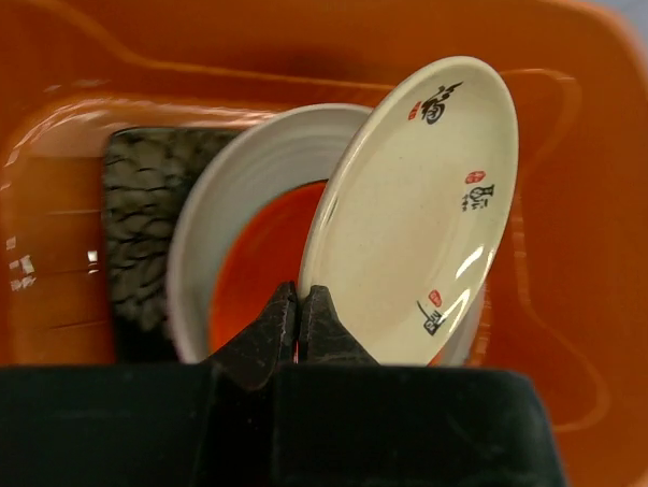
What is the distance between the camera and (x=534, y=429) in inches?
1.20

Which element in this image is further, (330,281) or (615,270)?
(615,270)

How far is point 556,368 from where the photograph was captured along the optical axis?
1.028ft

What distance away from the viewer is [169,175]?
23.4 cm

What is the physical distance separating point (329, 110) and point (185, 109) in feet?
0.297

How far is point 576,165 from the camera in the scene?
0.298 metres

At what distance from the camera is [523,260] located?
34.5 centimetres

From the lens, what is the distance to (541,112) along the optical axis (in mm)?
301

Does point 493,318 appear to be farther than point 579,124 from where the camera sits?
Yes

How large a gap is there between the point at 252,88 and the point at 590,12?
195 millimetres

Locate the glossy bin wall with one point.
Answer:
[587,254]

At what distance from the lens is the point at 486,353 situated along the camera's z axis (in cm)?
37.2

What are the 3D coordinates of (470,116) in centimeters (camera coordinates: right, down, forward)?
(6.5, -5.6, 18.7)

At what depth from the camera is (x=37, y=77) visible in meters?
0.190

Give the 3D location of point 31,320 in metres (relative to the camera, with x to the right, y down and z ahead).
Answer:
(-0.156, 0.041, 0.222)

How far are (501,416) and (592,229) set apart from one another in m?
0.320

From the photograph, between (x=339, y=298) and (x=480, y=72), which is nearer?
(x=480, y=72)

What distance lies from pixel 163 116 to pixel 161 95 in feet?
0.043
